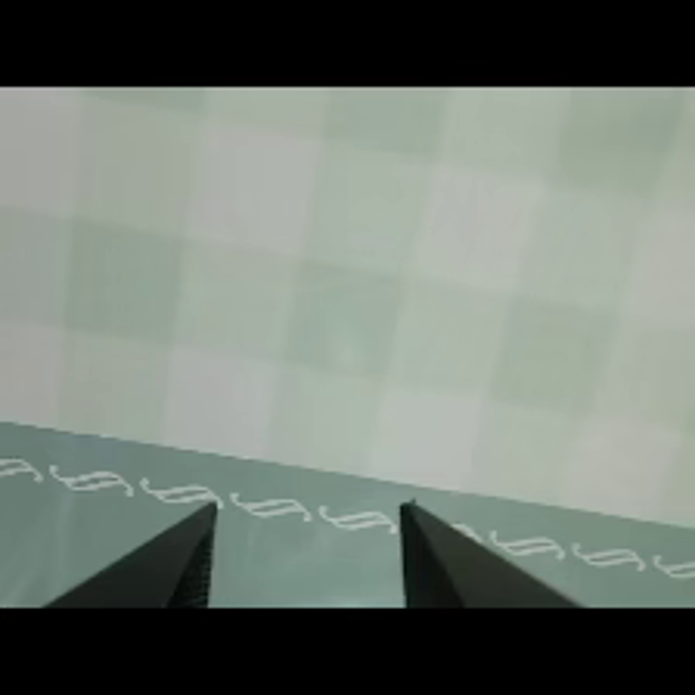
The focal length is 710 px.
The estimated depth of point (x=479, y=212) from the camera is 0.255 m.
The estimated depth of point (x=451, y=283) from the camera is 0.262 m.
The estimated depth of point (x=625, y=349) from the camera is 0.266 m.
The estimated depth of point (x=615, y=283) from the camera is 0.260 m.
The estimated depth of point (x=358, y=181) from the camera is 0.252 m.
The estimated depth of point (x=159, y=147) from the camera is 0.248 m.
